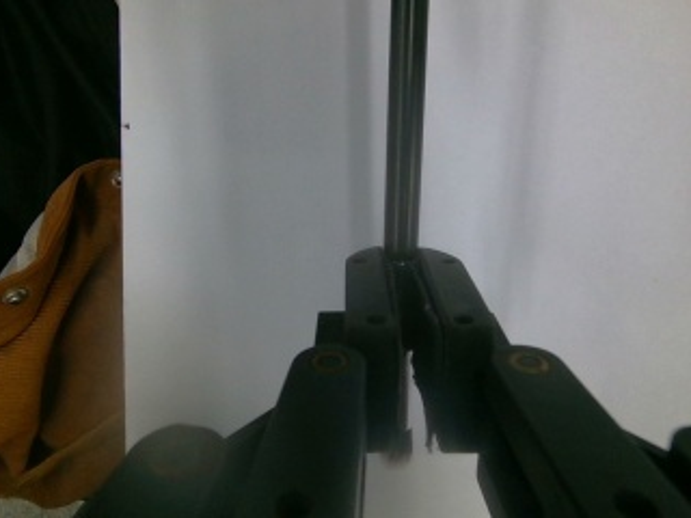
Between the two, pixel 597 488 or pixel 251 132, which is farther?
pixel 251 132

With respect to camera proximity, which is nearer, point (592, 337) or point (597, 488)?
point (597, 488)

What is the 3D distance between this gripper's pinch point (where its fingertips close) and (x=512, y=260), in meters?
0.058

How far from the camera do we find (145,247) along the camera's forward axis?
6.57 inches

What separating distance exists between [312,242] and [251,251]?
2.1 centimetres

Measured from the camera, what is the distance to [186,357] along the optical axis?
0.554 ft

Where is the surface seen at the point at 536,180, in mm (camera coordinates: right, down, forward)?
(61, -25, 147)

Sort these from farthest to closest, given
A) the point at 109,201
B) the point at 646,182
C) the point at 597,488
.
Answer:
1. the point at 109,201
2. the point at 646,182
3. the point at 597,488

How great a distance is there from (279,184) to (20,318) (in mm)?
127

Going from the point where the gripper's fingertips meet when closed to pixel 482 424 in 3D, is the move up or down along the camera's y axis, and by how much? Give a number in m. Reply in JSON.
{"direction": "down", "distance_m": 0.020}

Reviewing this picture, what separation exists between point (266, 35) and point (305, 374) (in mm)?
128

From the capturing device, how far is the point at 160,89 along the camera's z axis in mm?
161

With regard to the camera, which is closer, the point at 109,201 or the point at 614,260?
the point at 614,260

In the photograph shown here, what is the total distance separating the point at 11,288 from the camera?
0.183 m

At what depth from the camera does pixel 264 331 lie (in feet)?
0.538

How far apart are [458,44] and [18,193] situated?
206mm

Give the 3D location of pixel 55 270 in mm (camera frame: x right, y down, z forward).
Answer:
(-125, 5, 204)

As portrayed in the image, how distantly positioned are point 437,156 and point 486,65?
32mm

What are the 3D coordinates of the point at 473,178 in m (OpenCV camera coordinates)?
(0.041, -0.026, 0.150)

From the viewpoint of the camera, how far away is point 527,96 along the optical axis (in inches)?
5.71

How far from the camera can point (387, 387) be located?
74 millimetres

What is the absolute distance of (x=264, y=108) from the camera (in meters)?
0.157

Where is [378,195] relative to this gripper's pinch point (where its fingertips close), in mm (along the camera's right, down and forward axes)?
(-1, -27, 42)

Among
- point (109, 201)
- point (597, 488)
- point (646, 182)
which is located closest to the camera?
point (597, 488)

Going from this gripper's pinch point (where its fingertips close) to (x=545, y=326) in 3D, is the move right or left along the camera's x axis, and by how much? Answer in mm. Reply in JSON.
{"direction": "right", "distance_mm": 53}

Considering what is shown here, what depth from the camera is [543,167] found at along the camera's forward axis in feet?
0.480

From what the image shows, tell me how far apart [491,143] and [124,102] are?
0.125m
